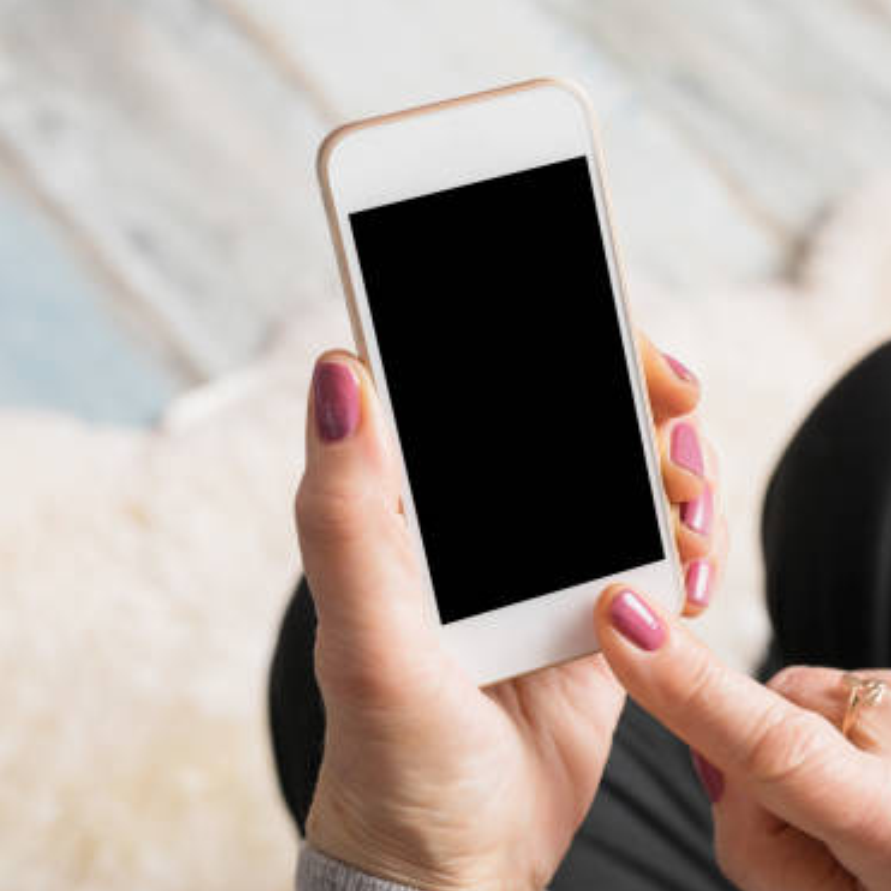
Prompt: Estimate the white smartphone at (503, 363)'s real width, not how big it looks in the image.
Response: To fit around the white smartphone at (503, 363), the fingers should spread 0.061 meters.

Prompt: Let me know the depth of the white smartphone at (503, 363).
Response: The depth at the white smartphone at (503, 363) is 0.429 meters.

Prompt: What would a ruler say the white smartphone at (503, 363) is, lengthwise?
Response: The overall length of the white smartphone at (503, 363) works out to 0.134 meters.

